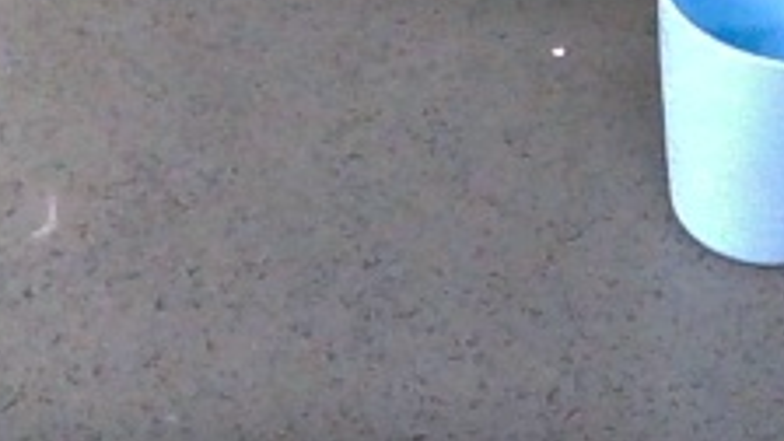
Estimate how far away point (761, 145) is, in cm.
37.5
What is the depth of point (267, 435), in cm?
37.6
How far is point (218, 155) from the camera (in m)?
0.448
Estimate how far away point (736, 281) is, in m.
0.411
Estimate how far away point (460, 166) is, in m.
0.442
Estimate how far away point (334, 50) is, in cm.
48.6
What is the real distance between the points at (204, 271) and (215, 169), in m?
0.045
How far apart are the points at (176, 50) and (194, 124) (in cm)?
4.4
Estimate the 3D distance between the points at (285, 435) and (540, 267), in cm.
9.4
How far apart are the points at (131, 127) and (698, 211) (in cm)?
19.1
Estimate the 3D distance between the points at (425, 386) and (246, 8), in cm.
19.3
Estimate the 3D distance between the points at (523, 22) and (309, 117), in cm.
8.7
